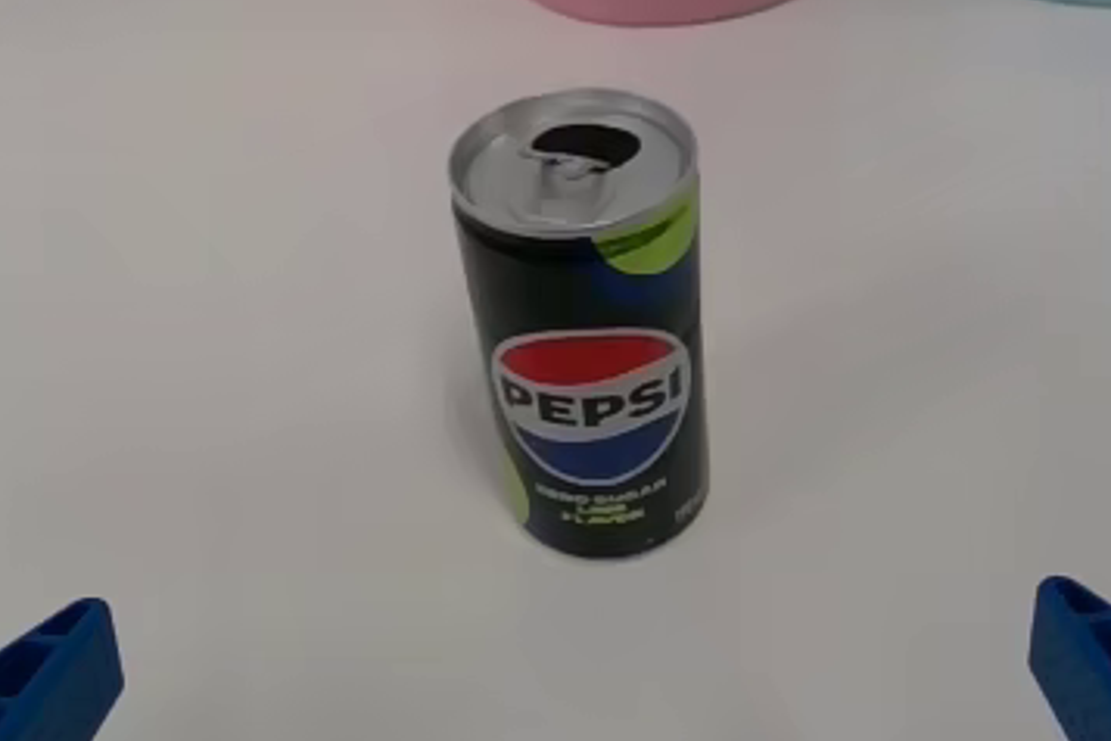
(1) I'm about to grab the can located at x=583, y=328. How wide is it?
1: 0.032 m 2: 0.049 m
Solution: 2
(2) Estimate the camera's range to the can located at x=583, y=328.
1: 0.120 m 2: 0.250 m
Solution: 2
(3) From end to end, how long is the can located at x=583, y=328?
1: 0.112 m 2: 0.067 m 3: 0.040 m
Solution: 1
